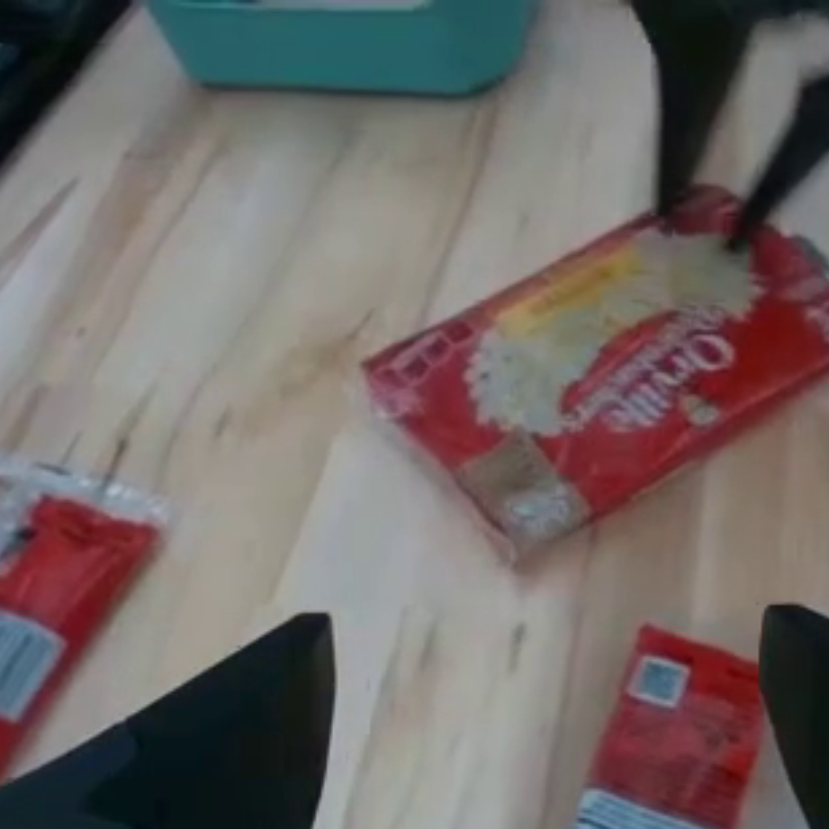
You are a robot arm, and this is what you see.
The object referred to as the red popcorn packet at (608, 368) is roughly 0.159 meters long.
